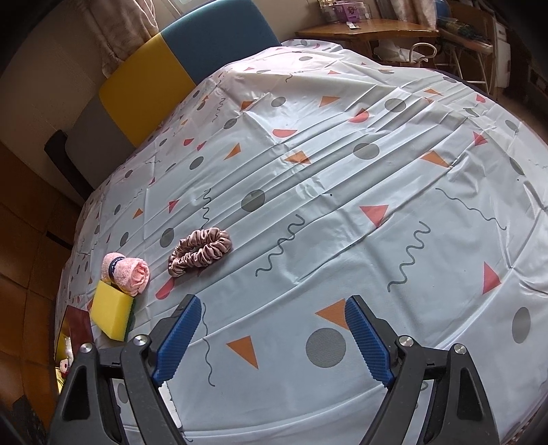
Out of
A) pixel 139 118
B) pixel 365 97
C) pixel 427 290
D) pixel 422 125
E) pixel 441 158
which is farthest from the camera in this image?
pixel 139 118

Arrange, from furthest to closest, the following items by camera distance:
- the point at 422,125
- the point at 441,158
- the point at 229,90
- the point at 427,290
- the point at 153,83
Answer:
the point at 153,83
the point at 229,90
the point at 422,125
the point at 441,158
the point at 427,290

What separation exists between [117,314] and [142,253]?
0.107m

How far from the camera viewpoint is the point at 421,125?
18.5cm

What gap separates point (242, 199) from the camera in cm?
24.5

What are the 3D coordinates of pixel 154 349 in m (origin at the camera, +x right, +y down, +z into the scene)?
(-0.046, 0.043, 0.065)

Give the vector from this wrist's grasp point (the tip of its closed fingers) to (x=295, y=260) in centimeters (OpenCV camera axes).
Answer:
(1.9, -1.8, 5.6)

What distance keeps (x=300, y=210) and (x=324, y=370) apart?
0.148 meters

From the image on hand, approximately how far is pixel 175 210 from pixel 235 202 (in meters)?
0.111

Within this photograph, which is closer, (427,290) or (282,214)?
(427,290)

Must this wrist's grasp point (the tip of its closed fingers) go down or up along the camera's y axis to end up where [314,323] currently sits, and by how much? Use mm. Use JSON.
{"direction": "down", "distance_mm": 30}

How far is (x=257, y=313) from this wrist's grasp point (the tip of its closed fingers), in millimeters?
57

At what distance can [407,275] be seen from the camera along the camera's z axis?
0.456 ft

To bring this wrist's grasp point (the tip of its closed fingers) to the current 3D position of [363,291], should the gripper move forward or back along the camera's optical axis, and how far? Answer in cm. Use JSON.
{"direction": "forward", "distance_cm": 2.1}

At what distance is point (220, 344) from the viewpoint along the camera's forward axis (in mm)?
175

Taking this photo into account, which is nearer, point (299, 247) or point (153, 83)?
point (299, 247)

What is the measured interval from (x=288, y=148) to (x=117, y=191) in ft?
1.679

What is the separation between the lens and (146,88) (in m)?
0.570

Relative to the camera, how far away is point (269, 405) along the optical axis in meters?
0.132

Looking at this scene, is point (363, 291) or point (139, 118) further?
point (139, 118)

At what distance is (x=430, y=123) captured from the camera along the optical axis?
0.588ft

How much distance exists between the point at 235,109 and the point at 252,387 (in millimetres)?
445

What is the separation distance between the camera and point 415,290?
0.131 m

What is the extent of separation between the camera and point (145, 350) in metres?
0.063

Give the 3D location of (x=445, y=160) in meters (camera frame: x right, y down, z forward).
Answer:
(0.188, -0.086, 0.159)

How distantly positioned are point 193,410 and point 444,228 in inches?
11.47

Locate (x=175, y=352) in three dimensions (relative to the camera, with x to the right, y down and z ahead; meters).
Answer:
(-0.042, 0.049, 0.075)
